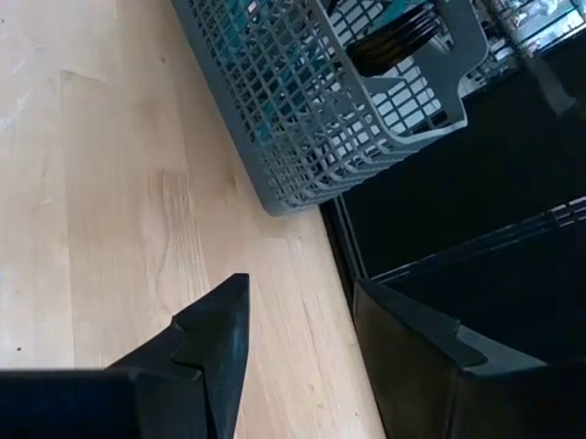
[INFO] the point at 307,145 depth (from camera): 0.321 m
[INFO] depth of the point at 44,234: 0.209 m
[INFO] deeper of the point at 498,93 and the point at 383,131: the point at 498,93
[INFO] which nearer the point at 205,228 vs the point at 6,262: the point at 6,262
